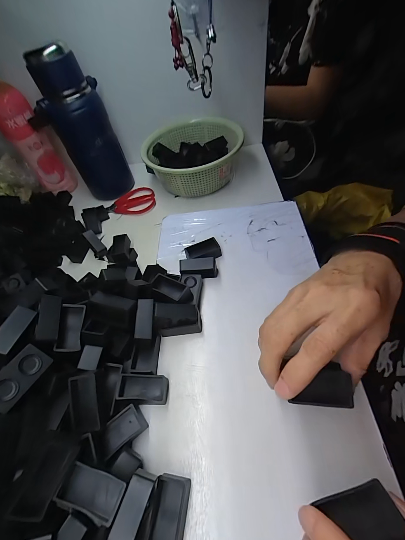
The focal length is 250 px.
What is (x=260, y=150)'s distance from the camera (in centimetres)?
51.7

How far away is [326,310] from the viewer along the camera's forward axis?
17.1cm

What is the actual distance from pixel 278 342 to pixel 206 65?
1.181 ft

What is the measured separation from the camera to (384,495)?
0.133 meters

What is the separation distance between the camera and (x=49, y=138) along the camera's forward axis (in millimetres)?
463

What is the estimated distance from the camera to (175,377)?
238 millimetres

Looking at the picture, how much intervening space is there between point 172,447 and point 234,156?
15.37 inches

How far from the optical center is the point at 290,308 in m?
0.183

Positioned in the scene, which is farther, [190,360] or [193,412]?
[190,360]

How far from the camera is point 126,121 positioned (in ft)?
1.903

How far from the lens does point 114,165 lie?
0.451 meters

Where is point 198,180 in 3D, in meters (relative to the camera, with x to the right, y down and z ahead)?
(-0.007, -0.145, 0.404)

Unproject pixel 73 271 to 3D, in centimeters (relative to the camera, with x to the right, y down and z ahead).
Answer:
(-20.5, 0.2, 39.3)

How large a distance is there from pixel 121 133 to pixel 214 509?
0.708 m

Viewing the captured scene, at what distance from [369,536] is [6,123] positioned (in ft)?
2.021

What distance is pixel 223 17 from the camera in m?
0.324

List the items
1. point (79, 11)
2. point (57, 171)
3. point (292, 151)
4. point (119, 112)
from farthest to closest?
point (292, 151) → point (119, 112) → point (57, 171) → point (79, 11)

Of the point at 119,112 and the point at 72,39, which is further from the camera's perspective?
the point at 119,112

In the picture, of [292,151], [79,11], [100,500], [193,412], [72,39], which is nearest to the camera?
[100,500]

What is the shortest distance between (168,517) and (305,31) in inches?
36.08

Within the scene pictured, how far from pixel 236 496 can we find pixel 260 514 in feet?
0.063

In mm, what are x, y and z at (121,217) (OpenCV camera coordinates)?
(-145, -95, 445)

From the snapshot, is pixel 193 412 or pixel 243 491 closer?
pixel 243 491
